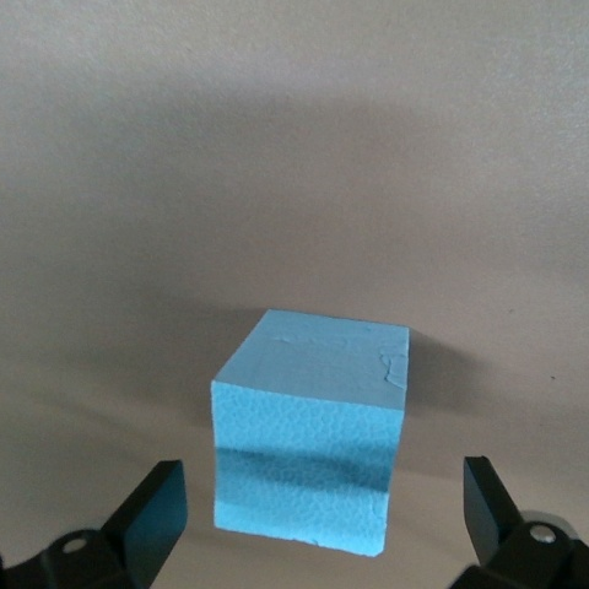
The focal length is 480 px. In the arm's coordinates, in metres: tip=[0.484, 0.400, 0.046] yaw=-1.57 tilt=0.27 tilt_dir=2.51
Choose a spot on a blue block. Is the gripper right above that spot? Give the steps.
Blue block: pixel (309, 448)
Going straight down, the gripper lands at: (325, 469)
Offset right in the image ≈ -0.001 m
Offset up in the image ≈ 0.018 m
Image right, in the arm's axes = (cos(yaw), sin(yaw)) = (cos(-1.57), sin(-1.57)) = (0.001, -1.000)
Image up, in the arm's axes = (-sin(yaw), cos(yaw)) = (1.000, 0.001)
Move = offset right × image right + offset up × image up = -0.001 × (0.001, -1.000) + 0.018 × (1.000, 0.001) = (0.018, 0.001) m
Goal = tip + move = (0.484, 0.400) + (0.018, 0.001) = (0.502, 0.401) m
Distance to move = √(0.018² + 0.001²) = 0.018 m
Lined up (within 0.02 m)? 0.018 < 0.02, so yes
